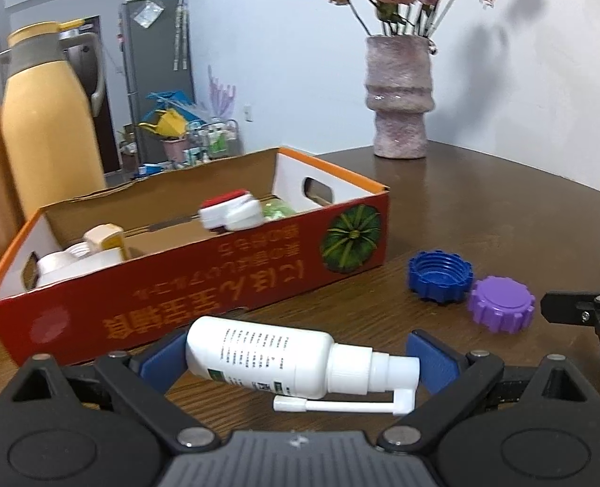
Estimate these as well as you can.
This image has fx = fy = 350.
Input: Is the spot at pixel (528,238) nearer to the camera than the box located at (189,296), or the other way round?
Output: The box located at (189,296)
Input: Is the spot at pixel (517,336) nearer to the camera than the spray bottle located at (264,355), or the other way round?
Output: The spray bottle located at (264,355)
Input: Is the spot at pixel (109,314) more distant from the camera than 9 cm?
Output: Yes
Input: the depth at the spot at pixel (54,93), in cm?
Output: 34.0 cm
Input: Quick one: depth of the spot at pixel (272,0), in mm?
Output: 1271 mm
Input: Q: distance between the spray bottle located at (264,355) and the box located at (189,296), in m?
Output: 0.121 m
